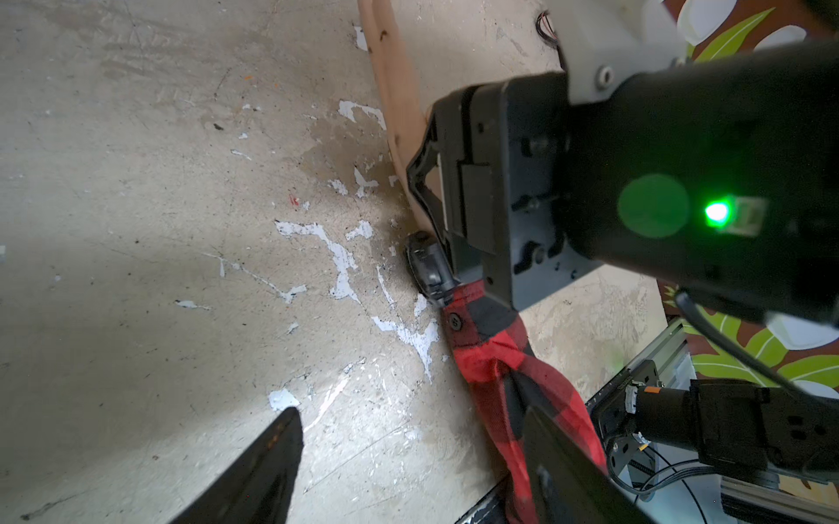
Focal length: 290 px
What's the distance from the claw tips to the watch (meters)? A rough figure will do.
I'd put it at 0.13 metres.
